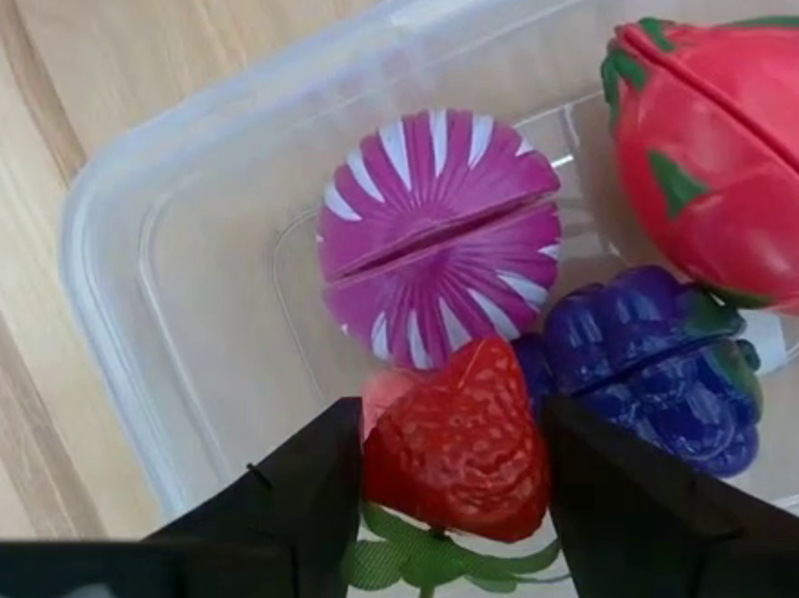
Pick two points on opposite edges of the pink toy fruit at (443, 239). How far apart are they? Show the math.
True size ≈ 4.9 cm
Endpoints: (319, 239), (558, 239)
Size in the image = 558 - 319 = 239 px
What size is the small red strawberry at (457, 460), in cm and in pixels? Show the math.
True size ≈ 2.8 cm
Endpoints: (457, 352), (457, 530)
Size in the image = 530 - 352 = 178 px
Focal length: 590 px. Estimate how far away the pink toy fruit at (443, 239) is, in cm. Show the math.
Distance from the camera = focal length × true size / size in the image = 590 × 4.9 / 239 = 12.1 cm
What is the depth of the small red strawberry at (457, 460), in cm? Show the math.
Distance from the camera = focal length × true size / size in the image = 590 × 2.8 / 178 = 9.3 cm
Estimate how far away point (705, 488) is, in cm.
6.8
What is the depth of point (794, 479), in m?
0.153
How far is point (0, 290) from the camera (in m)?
0.175
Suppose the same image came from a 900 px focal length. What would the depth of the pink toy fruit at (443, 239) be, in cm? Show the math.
Distance from the camera = focal length × true size / size in the image = 900 × 4.9 / 239 = 18.5 cm
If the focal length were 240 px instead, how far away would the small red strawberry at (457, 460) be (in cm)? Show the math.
Distance from the camera = focal length × true size / size in the image = 240 × 2.8 / 178 = 3.8 cm
